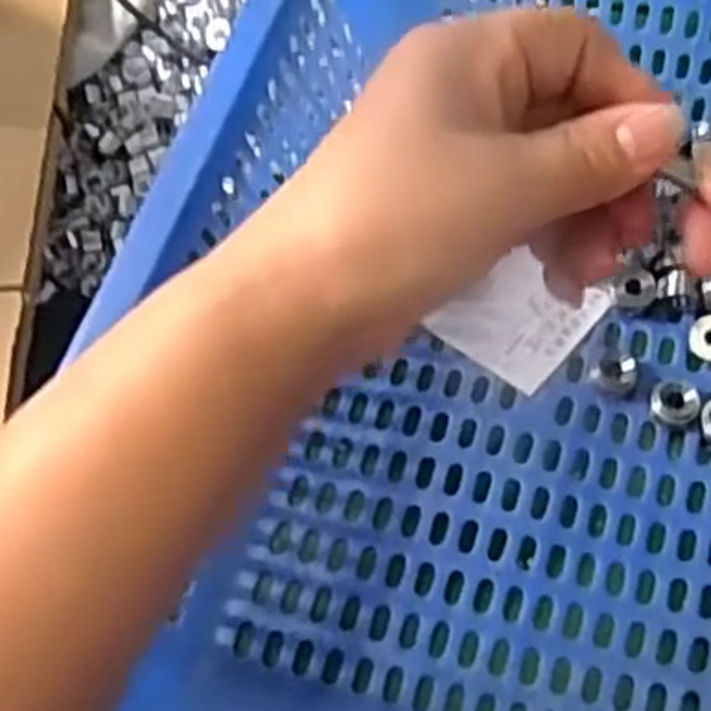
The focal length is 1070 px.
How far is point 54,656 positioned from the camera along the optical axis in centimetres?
26.1

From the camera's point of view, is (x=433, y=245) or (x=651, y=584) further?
(x=651, y=584)

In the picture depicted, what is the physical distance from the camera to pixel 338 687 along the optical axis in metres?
0.399

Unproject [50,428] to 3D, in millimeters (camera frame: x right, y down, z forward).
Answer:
(-71, 17, 261)

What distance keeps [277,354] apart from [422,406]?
0.183 metres

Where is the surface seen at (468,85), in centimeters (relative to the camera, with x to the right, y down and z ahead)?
(2.9, -6.9, 27.1)

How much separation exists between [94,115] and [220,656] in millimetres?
253

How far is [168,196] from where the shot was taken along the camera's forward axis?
368 millimetres

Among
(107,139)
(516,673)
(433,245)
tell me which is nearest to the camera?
(433,245)

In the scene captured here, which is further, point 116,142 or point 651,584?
point 116,142

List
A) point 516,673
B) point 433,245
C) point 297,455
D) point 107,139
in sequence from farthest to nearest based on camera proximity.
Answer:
point 107,139, point 297,455, point 516,673, point 433,245

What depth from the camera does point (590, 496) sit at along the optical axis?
41.5 cm

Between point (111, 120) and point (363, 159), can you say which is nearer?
point (363, 159)

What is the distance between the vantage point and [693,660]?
384mm

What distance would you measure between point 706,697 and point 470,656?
0.087 meters

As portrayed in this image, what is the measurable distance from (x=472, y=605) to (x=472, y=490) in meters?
0.044

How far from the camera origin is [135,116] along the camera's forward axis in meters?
0.497

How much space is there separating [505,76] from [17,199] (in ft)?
0.762

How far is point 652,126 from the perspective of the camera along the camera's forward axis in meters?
0.275

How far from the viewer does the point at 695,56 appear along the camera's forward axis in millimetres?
433

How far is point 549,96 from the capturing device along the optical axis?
289 millimetres

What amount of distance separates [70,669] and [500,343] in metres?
0.235

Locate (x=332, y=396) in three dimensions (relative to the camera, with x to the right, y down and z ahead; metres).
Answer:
(-0.009, 0.017, 0.447)
